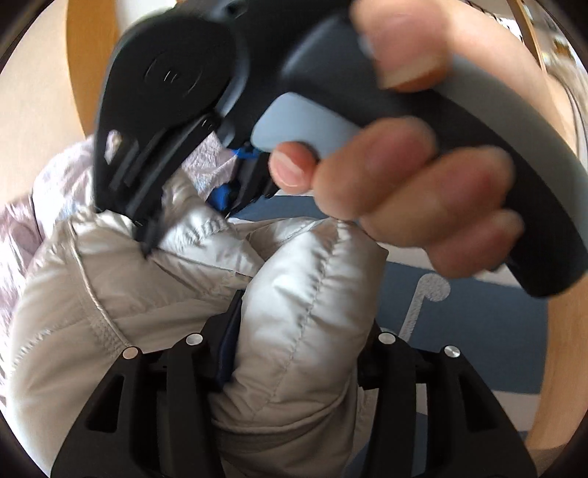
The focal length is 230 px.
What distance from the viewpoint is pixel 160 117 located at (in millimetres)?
60

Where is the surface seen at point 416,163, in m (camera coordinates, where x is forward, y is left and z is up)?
(0.042, -0.026, 0.016)

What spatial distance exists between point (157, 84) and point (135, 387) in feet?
0.318

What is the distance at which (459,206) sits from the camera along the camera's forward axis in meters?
0.037

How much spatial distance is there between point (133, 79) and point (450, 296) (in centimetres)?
24.5

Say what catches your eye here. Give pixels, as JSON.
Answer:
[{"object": "puffer jacket", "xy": [301, 294]}]

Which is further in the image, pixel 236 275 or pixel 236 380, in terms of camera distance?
pixel 236 275

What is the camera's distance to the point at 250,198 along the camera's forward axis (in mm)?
158

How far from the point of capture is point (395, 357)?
64mm

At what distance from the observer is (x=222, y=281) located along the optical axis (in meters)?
0.126

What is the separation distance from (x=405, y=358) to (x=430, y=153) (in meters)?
0.065

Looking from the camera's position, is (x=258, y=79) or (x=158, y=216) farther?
(x=158, y=216)

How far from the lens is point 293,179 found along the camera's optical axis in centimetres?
6.1

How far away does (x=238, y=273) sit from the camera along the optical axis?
0.409ft

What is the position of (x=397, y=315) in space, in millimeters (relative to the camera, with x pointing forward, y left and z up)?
(169, -88, -65)

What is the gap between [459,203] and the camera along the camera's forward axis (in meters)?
0.037

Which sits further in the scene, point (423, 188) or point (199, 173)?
point (199, 173)

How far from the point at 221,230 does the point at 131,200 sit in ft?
0.193
